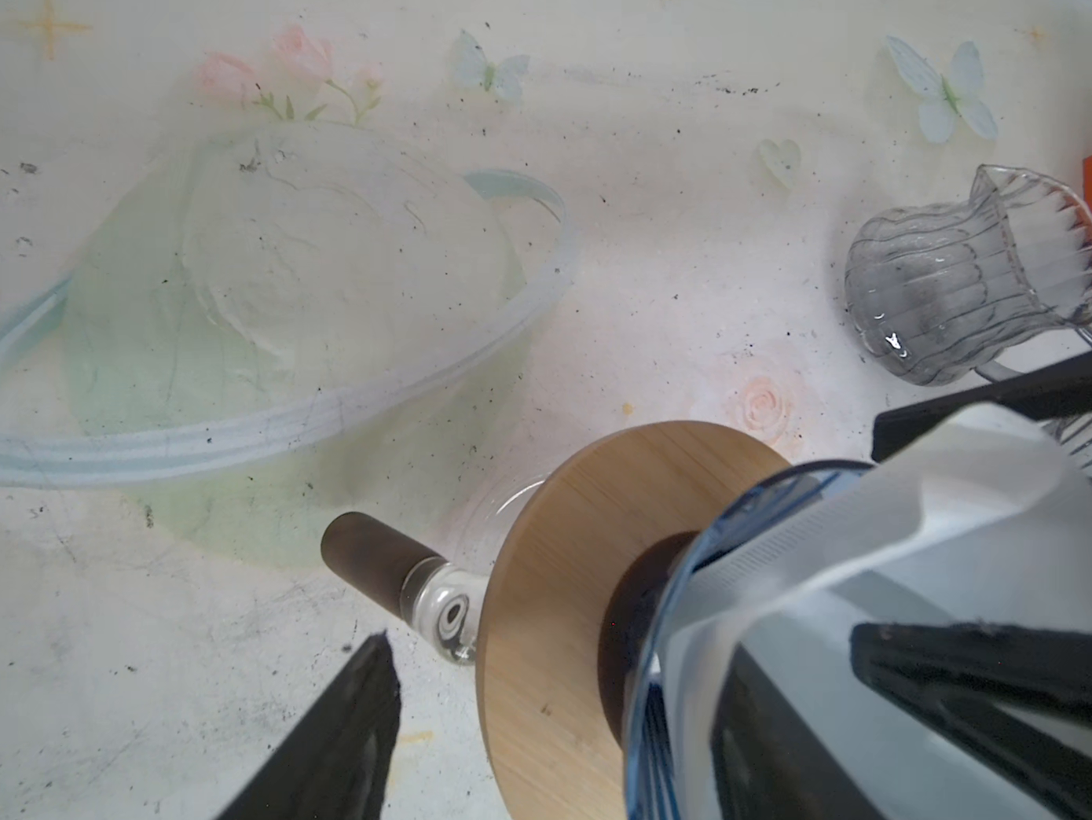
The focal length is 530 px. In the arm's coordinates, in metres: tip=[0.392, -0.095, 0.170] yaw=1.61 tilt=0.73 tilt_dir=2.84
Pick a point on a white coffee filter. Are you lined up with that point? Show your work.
White coffee filter: at (961, 499)
Spot straight below the gripper: (504, 623)
Error right in the image: about 0.057 m
Error up in the image: about 0.028 m
Image right, in the arm's axes = (cos(yaw), sin(yaw)) = (cos(1.61), sin(1.61)) = (-0.039, 0.999)
Image up, in the arm's axes = (-sin(yaw), cos(yaw)) = (-0.999, -0.039)
Move = error right * image right + error up * image up = 0.057 * (-0.039, 0.999) + 0.028 * (-0.999, -0.039) = (-0.030, 0.056) m
Goal = tip + move = (0.392, -0.095) + (-0.030, 0.056) = (0.362, -0.039) m
Distance to move = sqrt((-0.030)^2 + 0.056^2) = 0.064 m
Lined up (within 0.02 m)? 0.064 >= 0.02, so no
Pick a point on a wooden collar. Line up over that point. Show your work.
Wooden collar: at (552, 564)
Spot straight below the gripper: (504, 623)
Error right in the image: about 0.012 m
Error up in the image: about 0.012 m
Image right, in the arm's axes = (cos(yaw), sin(yaw)) = (cos(1.61), sin(1.61)) = (-0.039, 0.999)
Image up, in the arm's axes = (-sin(yaw), cos(yaw)) = (-0.999, -0.039)
Move = error right * image right + error up * image up = 0.012 * (-0.039, 0.999) + 0.012 * (-0.999, -0.039) = (-0.012, 0.012) m
Goal = tip + move = (0.392, -0.095) + (-0.012, 0.012) = (0.380, -0.083) m
Distance to move = sqrt((-0.012)^2 + 0.012^2) = 0.017 m
Already lined up (within 0.02 m)? 0.017 < 0.02, so yes
